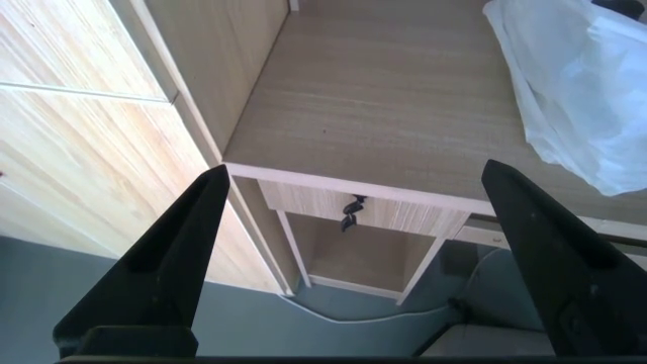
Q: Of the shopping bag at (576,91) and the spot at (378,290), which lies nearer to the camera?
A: shopping bag at (576,91)
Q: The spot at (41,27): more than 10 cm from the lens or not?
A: yep
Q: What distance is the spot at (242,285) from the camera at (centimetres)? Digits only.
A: 89.5
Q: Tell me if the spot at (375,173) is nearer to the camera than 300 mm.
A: nope
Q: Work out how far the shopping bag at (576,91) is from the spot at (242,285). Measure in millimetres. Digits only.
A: 825
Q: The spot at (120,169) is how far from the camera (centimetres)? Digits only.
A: 43.0
